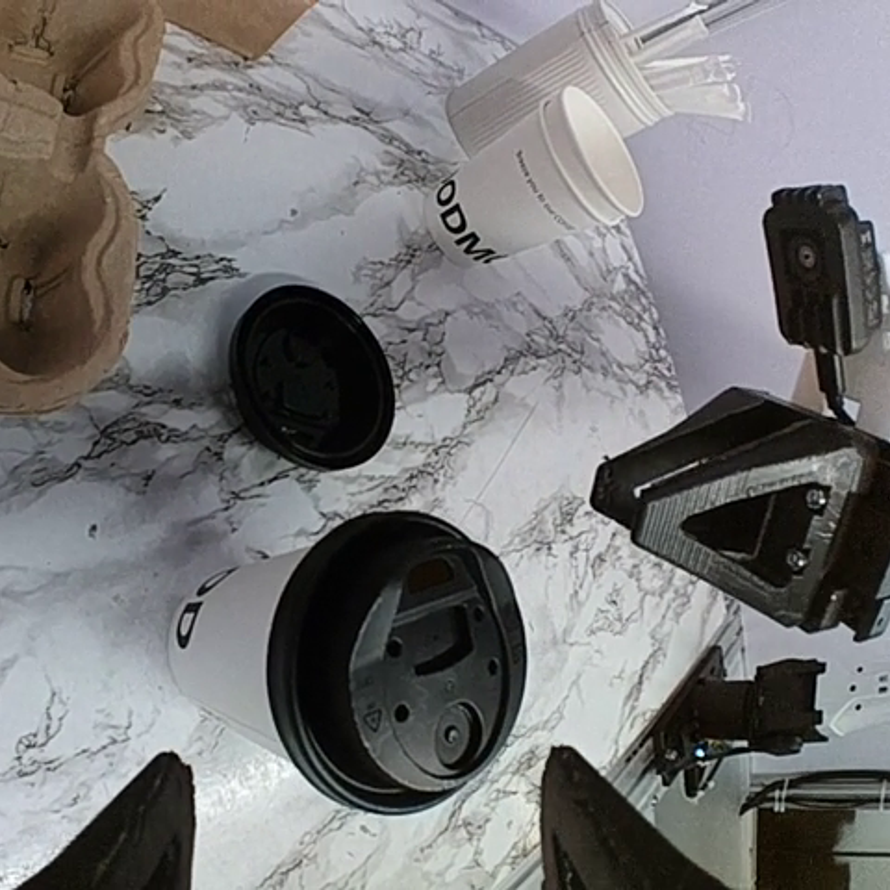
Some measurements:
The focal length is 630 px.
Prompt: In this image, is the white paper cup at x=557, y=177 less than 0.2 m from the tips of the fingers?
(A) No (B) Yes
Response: A

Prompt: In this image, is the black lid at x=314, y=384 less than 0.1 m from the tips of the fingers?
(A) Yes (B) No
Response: B

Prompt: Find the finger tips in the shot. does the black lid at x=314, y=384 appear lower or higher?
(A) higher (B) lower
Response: A

